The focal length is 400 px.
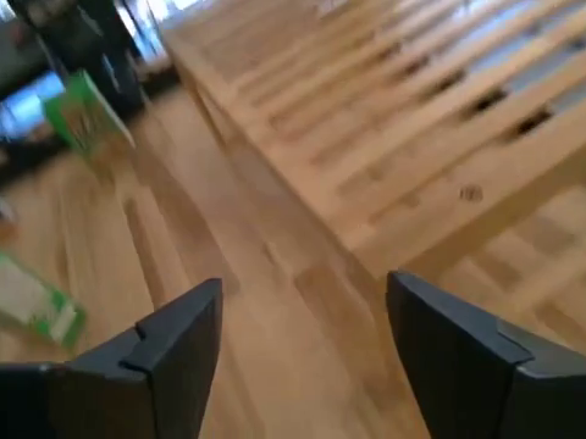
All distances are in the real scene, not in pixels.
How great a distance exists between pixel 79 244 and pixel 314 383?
35.7 cm

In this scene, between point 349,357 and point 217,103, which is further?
point 349,357

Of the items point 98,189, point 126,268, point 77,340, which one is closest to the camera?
point 77,340

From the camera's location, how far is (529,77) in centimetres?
20.8

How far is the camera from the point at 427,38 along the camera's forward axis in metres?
0.254

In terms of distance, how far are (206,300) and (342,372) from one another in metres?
0.252

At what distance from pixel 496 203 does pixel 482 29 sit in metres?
0.133

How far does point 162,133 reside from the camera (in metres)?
0.600

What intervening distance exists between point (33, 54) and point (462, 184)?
100.6 centimetres

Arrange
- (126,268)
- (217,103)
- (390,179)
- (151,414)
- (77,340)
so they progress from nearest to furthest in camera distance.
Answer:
(151,414) < (390,179) < (217,103) < (77,340) < (126,268)

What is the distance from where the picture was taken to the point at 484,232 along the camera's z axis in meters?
0.178

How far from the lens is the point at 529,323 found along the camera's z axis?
29.4 cm

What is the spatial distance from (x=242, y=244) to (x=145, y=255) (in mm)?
121

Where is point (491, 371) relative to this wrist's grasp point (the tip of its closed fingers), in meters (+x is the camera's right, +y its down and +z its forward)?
(0.028, 0.006, -0.045)

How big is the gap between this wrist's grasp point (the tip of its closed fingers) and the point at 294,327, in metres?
0.244

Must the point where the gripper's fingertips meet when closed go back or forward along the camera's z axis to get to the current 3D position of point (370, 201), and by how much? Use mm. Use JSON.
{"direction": "forward", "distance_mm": 77}

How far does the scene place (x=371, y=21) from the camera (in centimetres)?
28.9

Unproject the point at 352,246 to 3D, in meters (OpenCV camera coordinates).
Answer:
(0.025, 0.012, 0.174)

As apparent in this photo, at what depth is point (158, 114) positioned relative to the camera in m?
0.644

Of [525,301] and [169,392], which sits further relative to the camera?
[525,301]

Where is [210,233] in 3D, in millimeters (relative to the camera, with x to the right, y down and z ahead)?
(-93, 16, 440)

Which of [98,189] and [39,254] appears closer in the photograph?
[39,254]

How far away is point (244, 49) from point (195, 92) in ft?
0.531

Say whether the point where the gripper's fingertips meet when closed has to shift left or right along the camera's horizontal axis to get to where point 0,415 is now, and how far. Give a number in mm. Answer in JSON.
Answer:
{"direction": "left", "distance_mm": 31}

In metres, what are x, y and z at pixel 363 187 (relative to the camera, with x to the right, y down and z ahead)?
(0.033, -0.016, 0.193)

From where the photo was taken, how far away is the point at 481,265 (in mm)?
332

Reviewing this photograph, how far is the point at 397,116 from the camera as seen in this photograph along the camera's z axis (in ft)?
0.710
